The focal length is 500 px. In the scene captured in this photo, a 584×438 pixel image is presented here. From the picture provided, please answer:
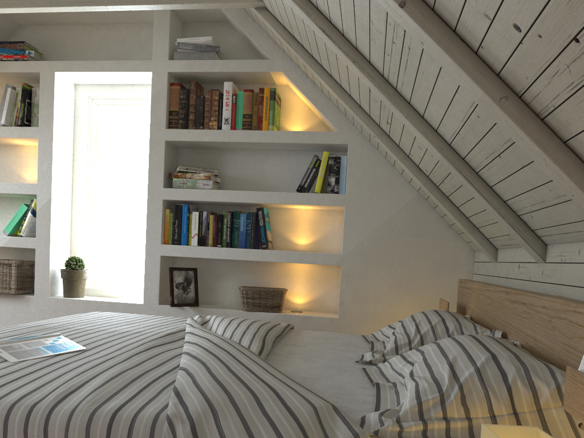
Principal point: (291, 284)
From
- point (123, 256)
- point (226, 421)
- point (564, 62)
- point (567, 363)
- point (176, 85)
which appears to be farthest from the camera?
point (123, 256)

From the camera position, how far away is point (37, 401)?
102 cm

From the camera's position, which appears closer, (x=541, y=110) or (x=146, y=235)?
(x=541, y=110)

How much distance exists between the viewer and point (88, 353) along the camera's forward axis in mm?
1408

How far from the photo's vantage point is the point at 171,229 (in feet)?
9.54

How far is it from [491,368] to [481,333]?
0.62 metres

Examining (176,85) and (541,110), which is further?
(176,85)

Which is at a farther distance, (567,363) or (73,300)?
(73,300)

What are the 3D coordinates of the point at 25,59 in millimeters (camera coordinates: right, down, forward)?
(-1566, -1322, 2952)

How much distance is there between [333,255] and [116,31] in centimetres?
194

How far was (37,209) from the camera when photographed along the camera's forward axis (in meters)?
2.99

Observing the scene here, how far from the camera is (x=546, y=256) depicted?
60.7 inches

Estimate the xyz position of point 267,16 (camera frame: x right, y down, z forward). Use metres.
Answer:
(-0.11, -1.20, 2.25)

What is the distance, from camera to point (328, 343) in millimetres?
1953

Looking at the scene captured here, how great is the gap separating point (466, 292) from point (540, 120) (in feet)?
4.35

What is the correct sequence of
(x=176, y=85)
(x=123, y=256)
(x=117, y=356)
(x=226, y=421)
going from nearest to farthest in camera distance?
(x=226, y=421), (x=117, y=356), (x=176, y=85), (x=123, y=256)

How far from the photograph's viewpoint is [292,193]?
2751 millimetres

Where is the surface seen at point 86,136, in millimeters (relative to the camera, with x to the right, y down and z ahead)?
(-1310, -943, 3204)

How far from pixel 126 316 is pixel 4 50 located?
1.91 metres

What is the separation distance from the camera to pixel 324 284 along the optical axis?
2949 mm

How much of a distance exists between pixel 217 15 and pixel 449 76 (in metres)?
2.17

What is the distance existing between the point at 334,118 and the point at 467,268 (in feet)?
3.50

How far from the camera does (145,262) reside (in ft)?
9.51
